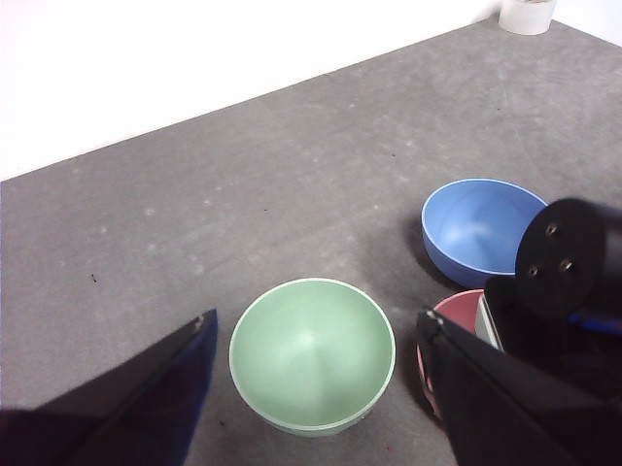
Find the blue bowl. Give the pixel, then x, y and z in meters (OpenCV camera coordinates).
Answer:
[482,230], at (0.207, -0.004, 0.560)

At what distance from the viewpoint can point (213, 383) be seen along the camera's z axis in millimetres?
454

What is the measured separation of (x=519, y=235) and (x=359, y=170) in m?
0.250

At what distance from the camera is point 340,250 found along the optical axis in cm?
56.7

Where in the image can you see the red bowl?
(458, 316)

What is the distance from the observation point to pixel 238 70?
2.571ft

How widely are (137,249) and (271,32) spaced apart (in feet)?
1.455

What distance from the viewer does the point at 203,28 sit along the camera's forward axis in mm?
708

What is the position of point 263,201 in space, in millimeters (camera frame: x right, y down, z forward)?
(-79, -47, 637)

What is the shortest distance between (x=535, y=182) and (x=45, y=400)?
66.4 cm

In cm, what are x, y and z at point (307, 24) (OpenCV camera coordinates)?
(-2.0, -37.6, 79.6)

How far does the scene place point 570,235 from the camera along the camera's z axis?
0.611ft

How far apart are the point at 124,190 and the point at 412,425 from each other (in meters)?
0.516

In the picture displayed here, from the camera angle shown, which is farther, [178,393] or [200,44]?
[200,44]

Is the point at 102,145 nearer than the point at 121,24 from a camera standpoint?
No

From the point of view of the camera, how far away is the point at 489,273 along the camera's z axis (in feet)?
1.479

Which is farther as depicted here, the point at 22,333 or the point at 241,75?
the point at 241,75

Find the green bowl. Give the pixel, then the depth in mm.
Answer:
(312, 355), 455 mm

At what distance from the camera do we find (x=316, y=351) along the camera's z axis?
45.7 cm

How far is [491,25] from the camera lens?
0.989 m
